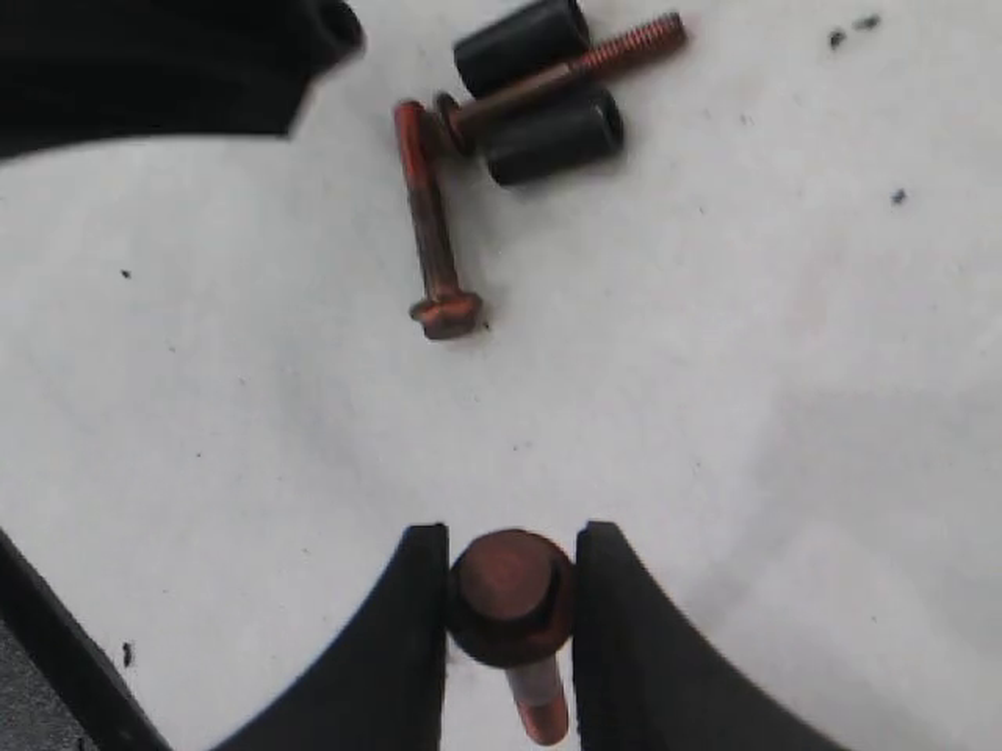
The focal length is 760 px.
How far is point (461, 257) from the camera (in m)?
0.215
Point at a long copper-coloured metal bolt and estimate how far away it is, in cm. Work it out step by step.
Pixel: (659, 38)
Opposite edges: (445, 126), (684, 42)
Size in the image = √((684 − 445)² + (126 − 42)²) = 253 px
Physical size ≈ 6.5 cm
Distance from the camera = focal length × physical size / size in the image = 760 × 6.5 / 253 = 19.5 cm
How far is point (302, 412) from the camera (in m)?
0.237
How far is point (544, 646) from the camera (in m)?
0.098
